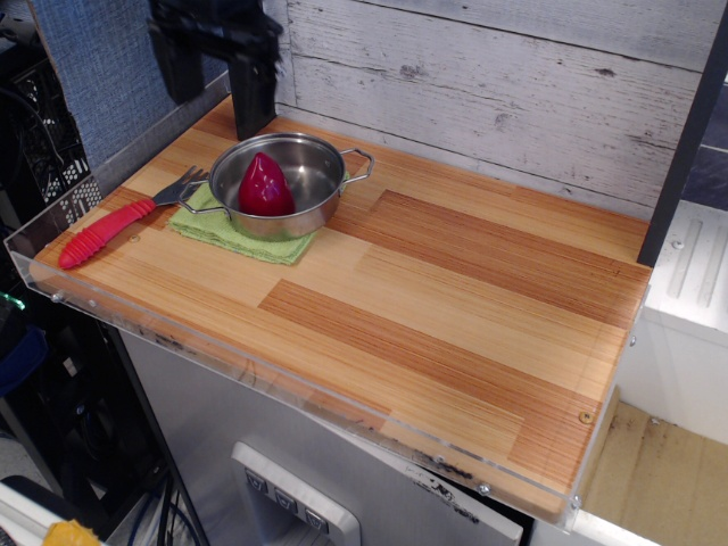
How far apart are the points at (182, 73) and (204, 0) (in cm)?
6.6
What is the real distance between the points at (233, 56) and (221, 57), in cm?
1.1
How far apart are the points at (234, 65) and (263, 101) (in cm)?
3.8
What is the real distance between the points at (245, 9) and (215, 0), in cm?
2.4
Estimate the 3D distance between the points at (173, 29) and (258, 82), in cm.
7.1
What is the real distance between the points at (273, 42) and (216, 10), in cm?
3.7
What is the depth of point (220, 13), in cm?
39.6
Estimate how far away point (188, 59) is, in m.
0.445
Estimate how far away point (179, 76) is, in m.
0.444
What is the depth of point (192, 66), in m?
0.451
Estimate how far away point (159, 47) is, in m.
0.429
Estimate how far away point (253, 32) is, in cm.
38.9
